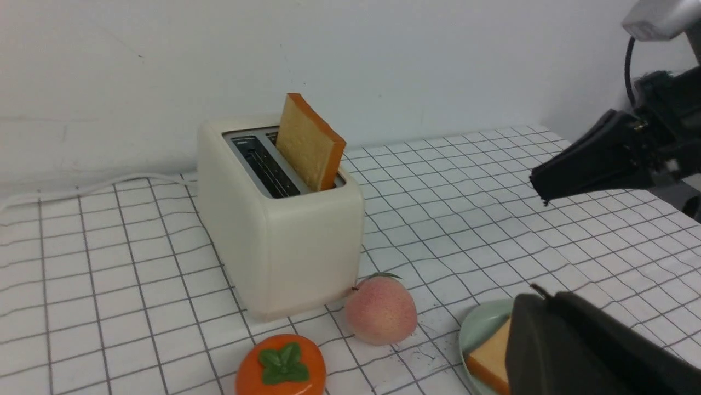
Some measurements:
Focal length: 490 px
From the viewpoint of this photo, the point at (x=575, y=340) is 94 millimeters away.
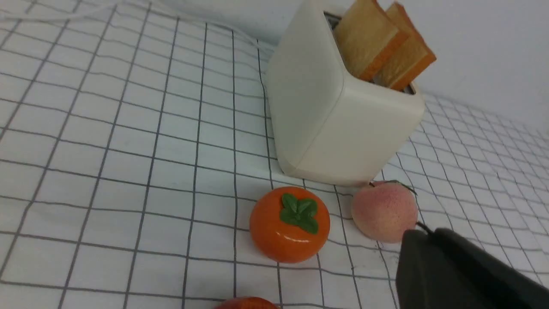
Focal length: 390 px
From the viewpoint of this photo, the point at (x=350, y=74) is 411 millimeters away.
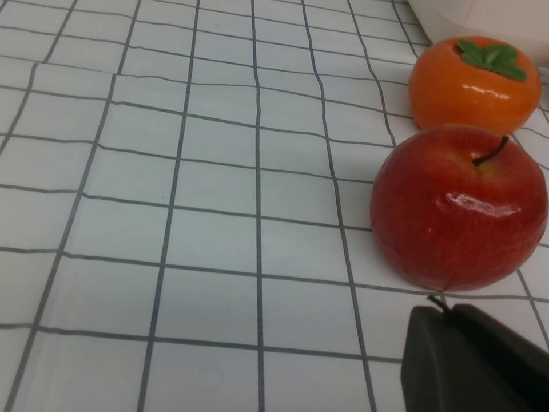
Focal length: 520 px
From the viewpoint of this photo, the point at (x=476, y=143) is 240 millimeters away.
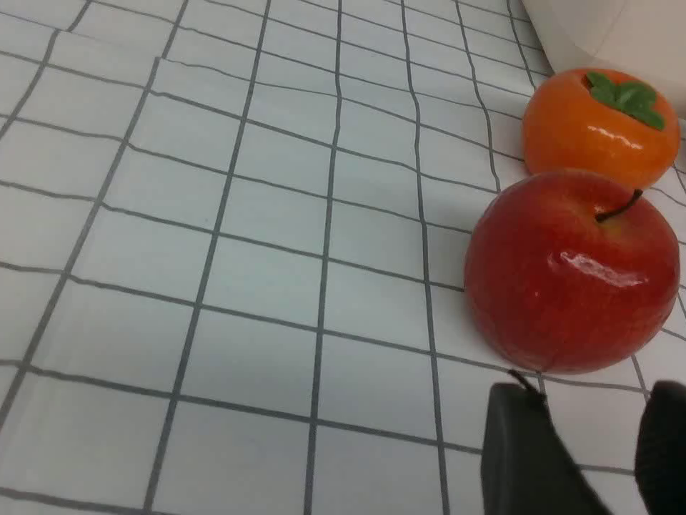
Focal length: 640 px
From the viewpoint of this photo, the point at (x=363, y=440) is 231 millimeters away.
